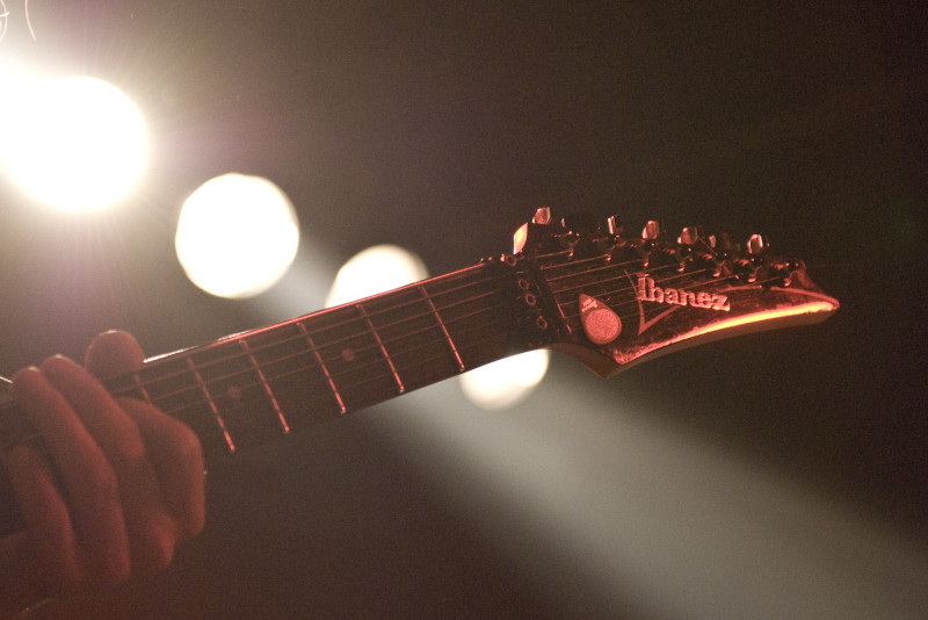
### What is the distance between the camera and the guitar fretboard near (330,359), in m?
0.26 m

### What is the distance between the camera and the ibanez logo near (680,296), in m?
0.33 m

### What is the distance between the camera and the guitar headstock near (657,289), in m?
0.33 m

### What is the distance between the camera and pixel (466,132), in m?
0.46 m

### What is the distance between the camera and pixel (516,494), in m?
0.42 m

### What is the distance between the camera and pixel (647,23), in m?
0.47 m

